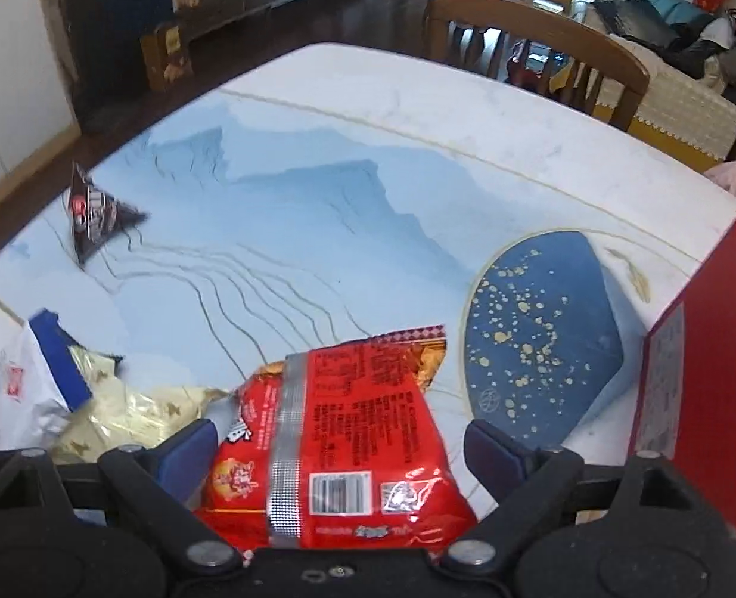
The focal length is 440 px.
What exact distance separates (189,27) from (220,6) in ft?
0.947

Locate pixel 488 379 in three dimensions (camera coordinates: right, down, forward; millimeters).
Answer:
(62, 40, 219)

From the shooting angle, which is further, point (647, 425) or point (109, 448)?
point (647, 425)

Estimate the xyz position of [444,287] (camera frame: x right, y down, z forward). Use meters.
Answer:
(0.044, -0.007, 0.254)

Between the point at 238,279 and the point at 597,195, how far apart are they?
0.960ft

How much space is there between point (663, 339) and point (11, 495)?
11.19 inches

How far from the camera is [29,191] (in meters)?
1.388

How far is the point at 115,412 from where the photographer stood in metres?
0.146

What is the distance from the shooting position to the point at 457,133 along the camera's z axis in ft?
1.202

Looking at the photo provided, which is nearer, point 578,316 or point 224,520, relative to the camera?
point 224,520

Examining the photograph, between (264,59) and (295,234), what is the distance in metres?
2.329

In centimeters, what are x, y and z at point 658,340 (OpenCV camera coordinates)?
(17.2, 2.2, 22.1)

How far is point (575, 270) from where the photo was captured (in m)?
0.275

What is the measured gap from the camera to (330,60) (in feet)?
1.477

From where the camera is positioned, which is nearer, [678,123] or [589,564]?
[589,564]

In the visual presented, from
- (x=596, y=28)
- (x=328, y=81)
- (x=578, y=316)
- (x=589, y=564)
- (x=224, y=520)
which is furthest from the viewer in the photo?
(x=596, y=28)

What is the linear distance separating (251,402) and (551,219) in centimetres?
25.8

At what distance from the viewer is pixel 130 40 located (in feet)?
5.382

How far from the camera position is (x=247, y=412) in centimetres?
13.6

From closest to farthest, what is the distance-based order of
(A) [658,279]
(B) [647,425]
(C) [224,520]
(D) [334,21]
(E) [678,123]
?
(C) [224,520] < (B) [647,425] < (A) [658,279] < (E) [678,123] < (D) [334,21]

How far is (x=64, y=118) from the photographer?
59.44 inches

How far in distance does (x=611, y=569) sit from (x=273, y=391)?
11.6 cm

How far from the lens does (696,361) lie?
0.542ft
